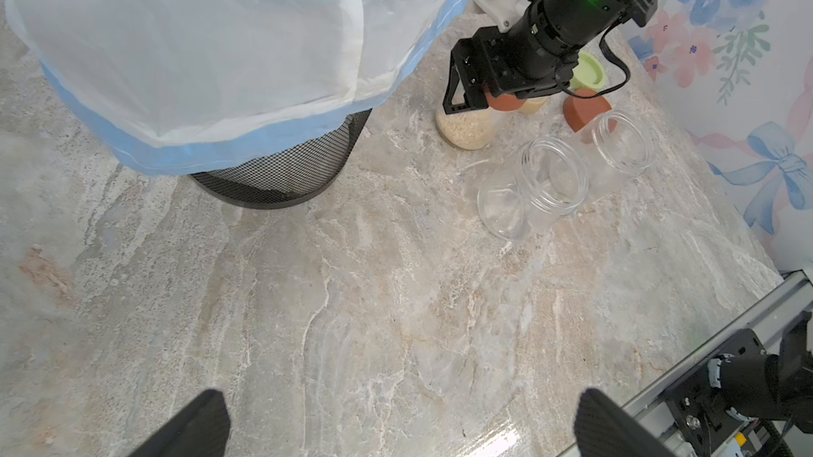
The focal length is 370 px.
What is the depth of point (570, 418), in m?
0.39
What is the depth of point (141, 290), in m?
0.32
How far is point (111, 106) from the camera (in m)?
0.17
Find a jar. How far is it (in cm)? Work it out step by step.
Location: (548, 158)
Edge pixels: (489, 230), (577, 153)
Span in the image = sqrt((577 - 489)^2 + (230 - 153)^2) = 117 px
Real span: about 12.7 cm
Distance = focal length * real span / span in the image = 370 * 12.7 / 117 = 40.2 cm
